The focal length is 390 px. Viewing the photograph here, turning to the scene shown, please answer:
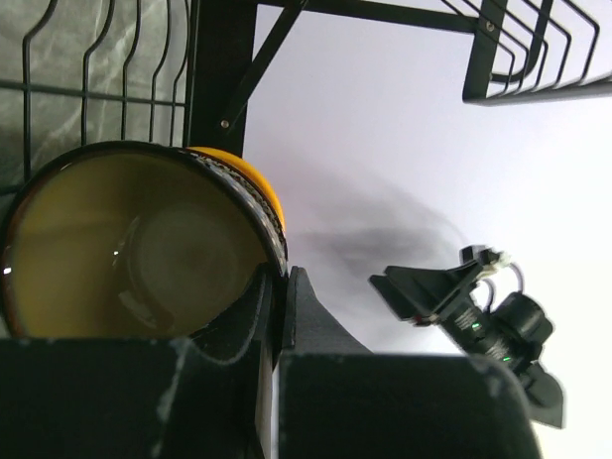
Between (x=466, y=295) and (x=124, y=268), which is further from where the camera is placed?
(x=466, y=295)

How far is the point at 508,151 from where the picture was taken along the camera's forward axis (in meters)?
0.638

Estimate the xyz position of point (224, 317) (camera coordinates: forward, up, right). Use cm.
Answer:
(9.4, -2.1, -2.0)

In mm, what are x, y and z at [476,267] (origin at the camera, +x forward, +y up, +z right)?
(511, -50, 224)

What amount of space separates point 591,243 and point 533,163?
183 mm

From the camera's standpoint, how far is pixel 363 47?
1.971 feet

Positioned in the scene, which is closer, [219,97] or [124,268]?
[124,268]

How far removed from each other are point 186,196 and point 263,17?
0.216 m

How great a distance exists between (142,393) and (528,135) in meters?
0.726

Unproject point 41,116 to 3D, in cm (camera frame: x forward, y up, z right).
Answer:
(18.0, 5.3, -12.5)

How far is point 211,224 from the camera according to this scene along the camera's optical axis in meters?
0.170

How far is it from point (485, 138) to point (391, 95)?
17.0cm

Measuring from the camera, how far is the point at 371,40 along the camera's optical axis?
0.598 metres

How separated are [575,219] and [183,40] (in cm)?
67.4

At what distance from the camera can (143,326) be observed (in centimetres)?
17.1

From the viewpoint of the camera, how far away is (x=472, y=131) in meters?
0.631

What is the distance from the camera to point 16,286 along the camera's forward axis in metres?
0.139

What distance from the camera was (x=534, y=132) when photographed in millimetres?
629

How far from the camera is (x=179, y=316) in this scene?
0.574ft

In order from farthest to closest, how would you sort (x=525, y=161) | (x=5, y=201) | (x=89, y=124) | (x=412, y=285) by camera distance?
(x=525, y=161) → (x=412, y=285) → (x=89, y=124) → (x=5, y=201)

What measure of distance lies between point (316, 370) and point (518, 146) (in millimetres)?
711

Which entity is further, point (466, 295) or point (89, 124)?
point (466, 295)

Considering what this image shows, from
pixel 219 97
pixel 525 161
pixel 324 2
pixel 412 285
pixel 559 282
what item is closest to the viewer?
pixel 324 2
